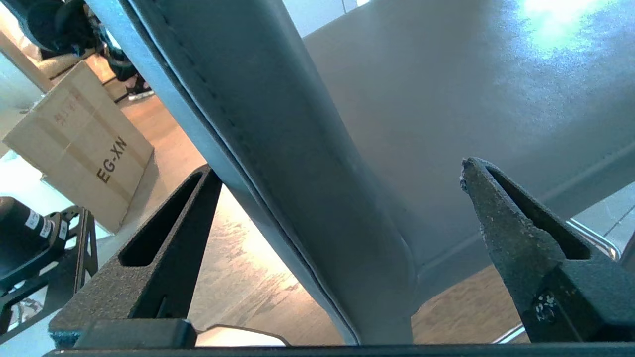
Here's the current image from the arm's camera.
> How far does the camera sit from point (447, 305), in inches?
26.2 in.
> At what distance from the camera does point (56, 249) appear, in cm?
43.9 cm.
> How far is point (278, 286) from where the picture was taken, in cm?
84.2 cm.
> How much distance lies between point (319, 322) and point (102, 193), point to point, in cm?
95.8 cm.
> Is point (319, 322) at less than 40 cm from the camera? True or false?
False.
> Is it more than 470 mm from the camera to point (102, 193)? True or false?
True.
